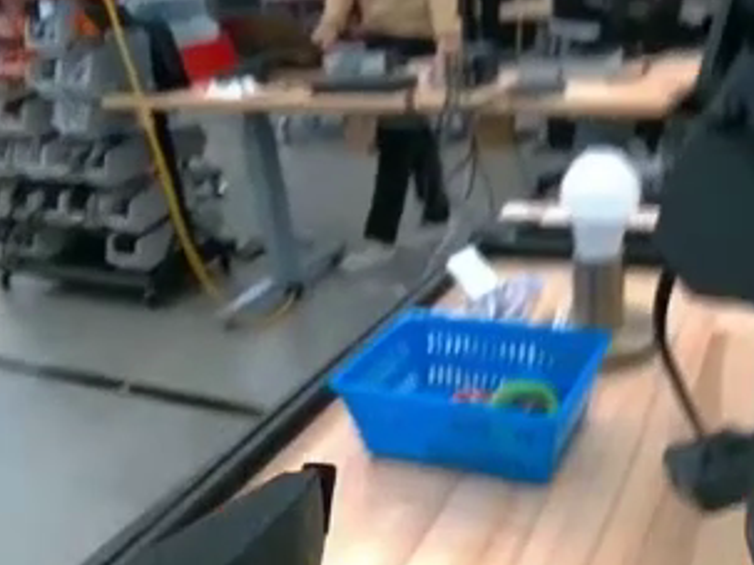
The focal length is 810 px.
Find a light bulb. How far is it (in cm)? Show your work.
Location: (598, 180)
Edge pixels: (600, 148), (600, 260)
Size in the image = 260 - 148 = 112 px
True size: about 8.0 cm
Distance = focal length * true size / size in the image = 810 * 8.0 / 112 = 57.9 cm
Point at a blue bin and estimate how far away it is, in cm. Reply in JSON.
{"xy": [439, 354], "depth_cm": 58.6}
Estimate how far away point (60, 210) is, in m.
2.90
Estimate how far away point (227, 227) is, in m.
3.44
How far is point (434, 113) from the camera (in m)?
2.01
